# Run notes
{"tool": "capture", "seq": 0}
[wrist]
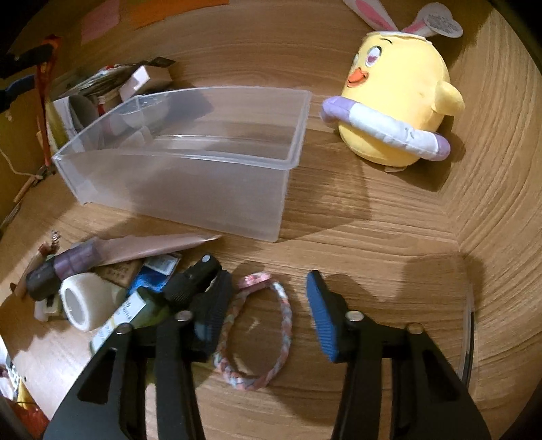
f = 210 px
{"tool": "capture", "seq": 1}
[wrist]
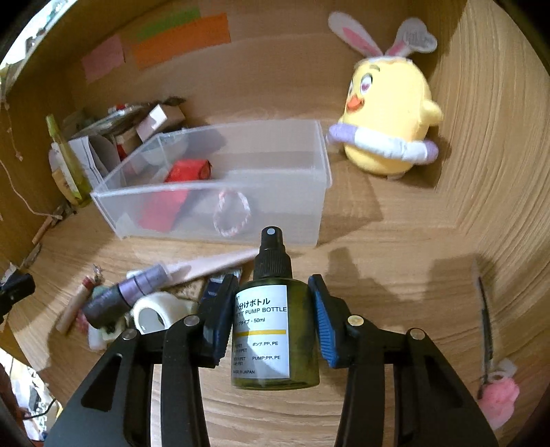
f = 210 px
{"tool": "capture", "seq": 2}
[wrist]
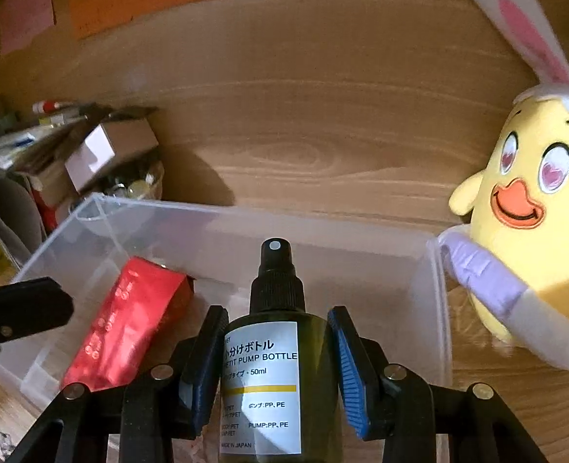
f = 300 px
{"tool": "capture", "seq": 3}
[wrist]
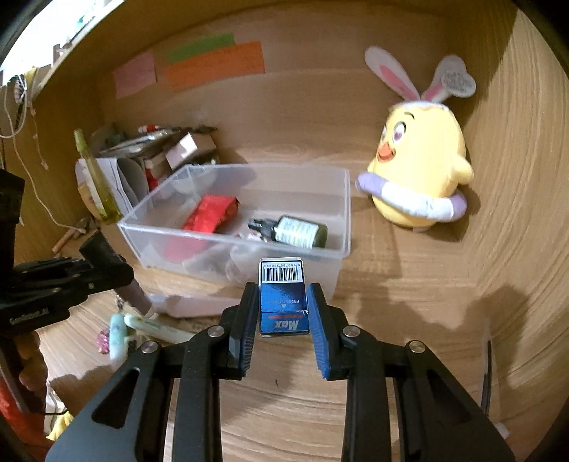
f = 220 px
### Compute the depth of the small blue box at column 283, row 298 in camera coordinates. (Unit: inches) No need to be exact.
5

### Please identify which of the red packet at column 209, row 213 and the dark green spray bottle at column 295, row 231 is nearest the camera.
dark green spray bottle

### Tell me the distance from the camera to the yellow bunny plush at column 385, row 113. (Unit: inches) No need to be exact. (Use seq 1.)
8

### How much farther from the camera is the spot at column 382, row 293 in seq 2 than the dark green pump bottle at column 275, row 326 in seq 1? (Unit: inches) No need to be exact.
5

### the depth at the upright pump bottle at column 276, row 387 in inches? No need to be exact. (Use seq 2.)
3

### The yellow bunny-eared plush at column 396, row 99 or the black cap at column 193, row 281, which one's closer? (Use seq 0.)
black cap

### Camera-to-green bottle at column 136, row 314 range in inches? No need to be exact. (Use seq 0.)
3

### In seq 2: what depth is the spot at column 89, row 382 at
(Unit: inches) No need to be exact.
6

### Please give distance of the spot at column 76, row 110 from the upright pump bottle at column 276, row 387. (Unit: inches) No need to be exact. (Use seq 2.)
13

